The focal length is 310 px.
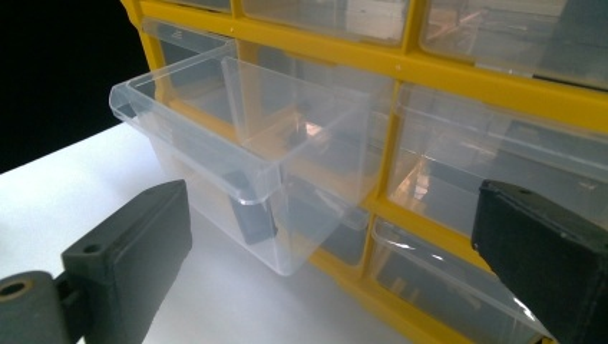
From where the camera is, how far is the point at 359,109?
14.9 centimetres

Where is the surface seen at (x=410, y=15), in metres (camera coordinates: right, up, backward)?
(0.049, 0.072, -0.142)

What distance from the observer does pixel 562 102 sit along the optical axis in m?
0.120

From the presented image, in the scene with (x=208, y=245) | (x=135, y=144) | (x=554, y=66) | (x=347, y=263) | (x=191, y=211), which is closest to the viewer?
(x=554, y=66)

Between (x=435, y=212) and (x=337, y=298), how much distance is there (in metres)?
0.136

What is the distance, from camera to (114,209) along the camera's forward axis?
368 mm

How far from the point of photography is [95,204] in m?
0.376

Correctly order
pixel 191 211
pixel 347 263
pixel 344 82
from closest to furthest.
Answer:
pixel 344 82 < pixel 347 263 < pixel 191 211

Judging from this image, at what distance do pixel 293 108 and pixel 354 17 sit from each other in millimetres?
62

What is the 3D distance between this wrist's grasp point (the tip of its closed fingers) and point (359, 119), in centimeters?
5.5

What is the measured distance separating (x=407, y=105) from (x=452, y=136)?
1.09 inches

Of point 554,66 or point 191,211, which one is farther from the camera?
point 191,211

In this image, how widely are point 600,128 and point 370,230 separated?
137mm

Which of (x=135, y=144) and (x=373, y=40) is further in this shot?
(x=135, y=144)

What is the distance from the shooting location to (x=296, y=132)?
0.680ft

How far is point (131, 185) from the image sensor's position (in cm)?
40.3

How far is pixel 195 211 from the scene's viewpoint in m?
0.362

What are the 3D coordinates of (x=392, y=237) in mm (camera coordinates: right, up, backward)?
(60, -44, -210)

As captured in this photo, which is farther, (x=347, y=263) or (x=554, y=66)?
(x=347, y=263)

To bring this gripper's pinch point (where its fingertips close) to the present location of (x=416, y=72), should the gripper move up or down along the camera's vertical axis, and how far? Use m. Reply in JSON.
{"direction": "up", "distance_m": 0.055}

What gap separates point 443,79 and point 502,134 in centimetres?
3.6

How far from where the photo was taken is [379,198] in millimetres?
205

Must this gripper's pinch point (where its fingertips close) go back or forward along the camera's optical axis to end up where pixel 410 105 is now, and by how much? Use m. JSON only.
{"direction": "forward", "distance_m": 0.045}

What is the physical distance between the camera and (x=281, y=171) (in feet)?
0.389

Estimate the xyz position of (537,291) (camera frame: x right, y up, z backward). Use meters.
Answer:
(0.056, -0.029, -0.074)

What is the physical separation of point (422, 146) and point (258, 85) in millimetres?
110

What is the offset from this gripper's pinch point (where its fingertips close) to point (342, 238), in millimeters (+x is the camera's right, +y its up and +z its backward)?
(24, -50, -151)
